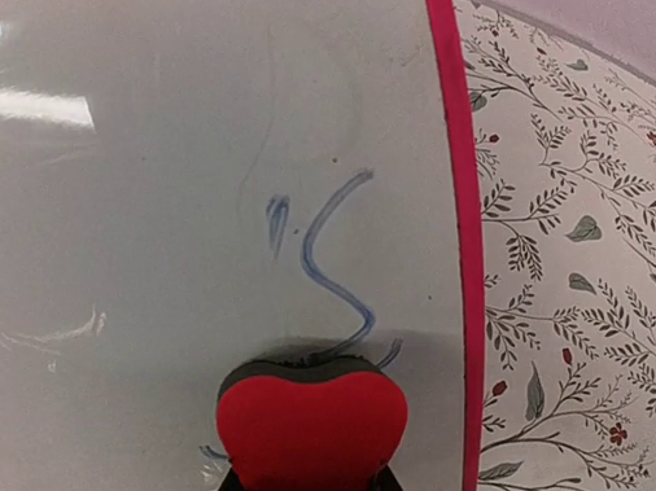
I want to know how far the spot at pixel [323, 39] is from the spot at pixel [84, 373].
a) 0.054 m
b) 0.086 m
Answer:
b
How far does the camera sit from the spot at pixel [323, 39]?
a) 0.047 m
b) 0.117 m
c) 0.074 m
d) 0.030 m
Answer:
c
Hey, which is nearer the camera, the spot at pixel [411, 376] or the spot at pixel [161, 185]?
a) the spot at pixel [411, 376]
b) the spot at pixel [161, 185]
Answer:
b
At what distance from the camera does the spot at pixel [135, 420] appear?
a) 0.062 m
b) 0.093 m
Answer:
b
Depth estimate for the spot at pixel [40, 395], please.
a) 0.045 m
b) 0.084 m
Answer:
b
